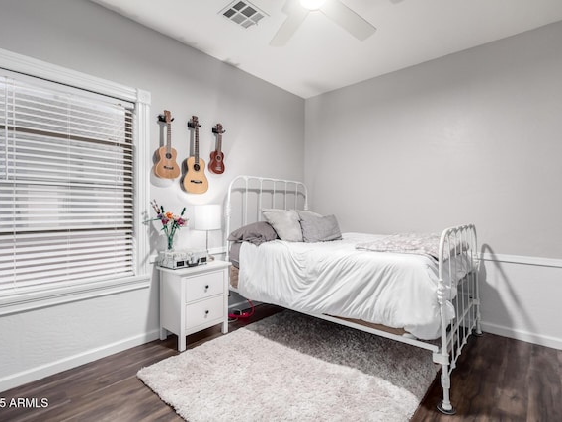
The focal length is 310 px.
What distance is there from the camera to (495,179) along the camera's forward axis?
274 centimetres

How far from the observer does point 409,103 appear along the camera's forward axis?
3.30m

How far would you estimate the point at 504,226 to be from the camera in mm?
2699

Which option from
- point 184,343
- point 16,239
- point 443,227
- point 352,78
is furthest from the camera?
point 352,78

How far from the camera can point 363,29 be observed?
2.08 meters

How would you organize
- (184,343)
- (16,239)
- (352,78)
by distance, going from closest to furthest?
(16,239) → (184,343) → (352,78)

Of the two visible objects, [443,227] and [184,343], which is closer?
[184,343]

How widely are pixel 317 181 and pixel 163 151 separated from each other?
2066 millimetres

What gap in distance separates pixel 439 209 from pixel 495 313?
1063 millimetres

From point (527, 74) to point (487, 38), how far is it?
48cm

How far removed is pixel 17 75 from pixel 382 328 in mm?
2842

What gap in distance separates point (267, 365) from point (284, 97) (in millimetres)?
3102

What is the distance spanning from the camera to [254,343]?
2541 mm

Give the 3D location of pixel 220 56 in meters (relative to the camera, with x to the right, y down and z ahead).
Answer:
(-0.60, -1.53, 3.14)

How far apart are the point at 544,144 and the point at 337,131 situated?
210 centimetres

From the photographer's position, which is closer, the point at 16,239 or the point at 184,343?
the point at 16,239

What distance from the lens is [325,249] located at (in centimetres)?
243

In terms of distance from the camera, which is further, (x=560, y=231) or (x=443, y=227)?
(x=443, y=227)

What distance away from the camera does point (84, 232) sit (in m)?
2.35

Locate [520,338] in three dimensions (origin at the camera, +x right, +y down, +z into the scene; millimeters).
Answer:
(2055, 1095, 2598)

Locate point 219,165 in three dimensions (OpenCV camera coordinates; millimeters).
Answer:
(-611, -456, 3172)

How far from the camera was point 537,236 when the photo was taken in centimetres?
254

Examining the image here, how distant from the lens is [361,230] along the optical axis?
3707 millimetres
